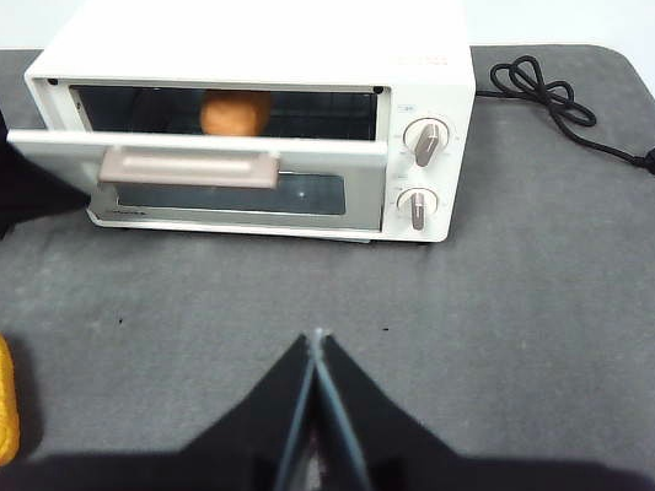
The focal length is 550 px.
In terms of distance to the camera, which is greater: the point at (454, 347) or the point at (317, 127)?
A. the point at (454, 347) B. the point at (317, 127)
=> B. the point at (317, 127)
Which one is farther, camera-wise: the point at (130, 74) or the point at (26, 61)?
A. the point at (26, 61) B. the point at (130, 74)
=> A. the point at (26, 61)
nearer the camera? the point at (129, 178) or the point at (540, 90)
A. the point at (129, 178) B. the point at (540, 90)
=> A. the point at (129, 178)
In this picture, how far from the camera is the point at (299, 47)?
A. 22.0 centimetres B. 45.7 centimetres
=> B. 45.7 centimetres
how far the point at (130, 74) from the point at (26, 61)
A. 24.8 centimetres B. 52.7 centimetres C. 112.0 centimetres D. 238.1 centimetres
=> B. 52.7 centimetres
